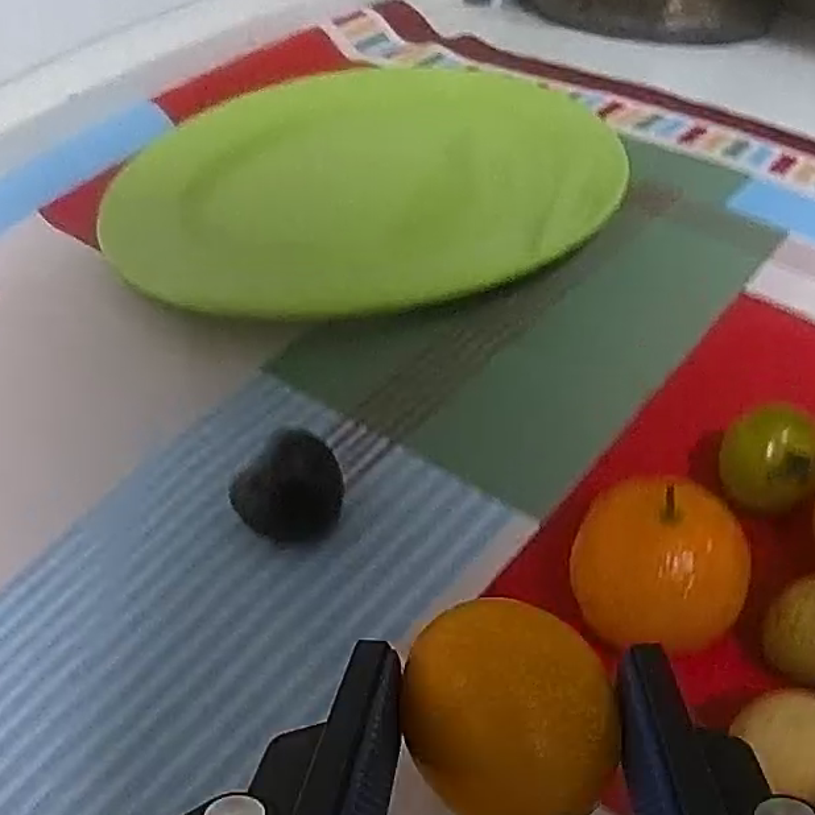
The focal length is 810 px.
Q1. Is the green plate @ (381,186) at a smaller or larger distance from the camera than the dark fruit @ (286,496)? Say closer or farther.
A1. Farther.

Q2. Is the dark fruit @ (286,496) too wide for gripper fingers that max out at 10 millimeters? Write 1 for yes and 0 for no.
A2. 1

Q3. Vertically in the frame, which direction is the green plate @ (381,186) from the dark fruit @ (286,496): down or up?
A3. Up.

